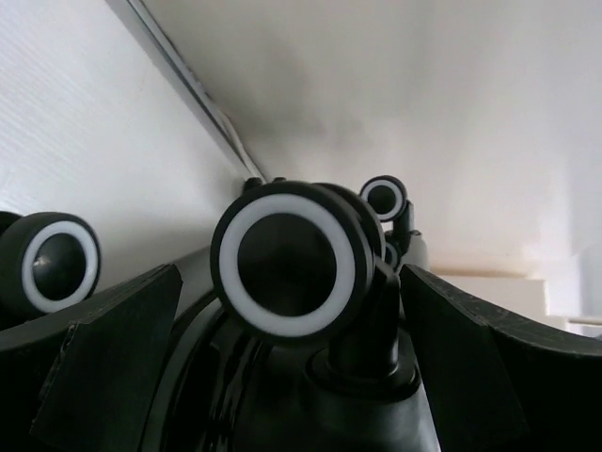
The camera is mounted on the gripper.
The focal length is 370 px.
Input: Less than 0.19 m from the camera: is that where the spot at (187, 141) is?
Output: No.
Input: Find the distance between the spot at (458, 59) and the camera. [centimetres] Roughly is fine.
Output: 33 cm.
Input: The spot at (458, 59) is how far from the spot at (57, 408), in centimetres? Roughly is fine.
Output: 37 cm.
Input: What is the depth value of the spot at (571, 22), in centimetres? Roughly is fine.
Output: 28 cm.
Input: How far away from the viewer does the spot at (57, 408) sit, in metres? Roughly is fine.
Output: 0.07 m.
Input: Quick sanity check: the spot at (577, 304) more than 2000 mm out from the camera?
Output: No.
